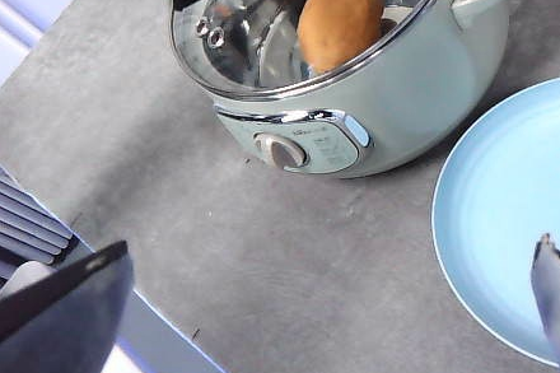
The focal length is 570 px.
how far is the golden-brown potato near (x=340, y=15) off the gripper centerline, left or right, in millimeters?
5mm to the right

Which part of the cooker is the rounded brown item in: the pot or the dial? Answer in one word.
Pot

In the wrist camera's image, what's the vertical gap between the golden-brown potato near (x=340, y=15) and the gripper's pointing direction, in millimeters?
8mm up

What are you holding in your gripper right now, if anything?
The gripper doesn't appear to be holding anything.

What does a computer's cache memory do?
It keeps frequently used data close to the processor so it can be reached faster.

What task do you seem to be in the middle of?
Moving food between a pot and a plate

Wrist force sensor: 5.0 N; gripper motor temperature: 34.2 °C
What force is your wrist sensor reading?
The wrist force sensor reads 5.0 N.

Moving forward 600mm along where it's aimed, does the hand stay short of the golden-brown potato near (x=340, y=15)? Yes or no?
no

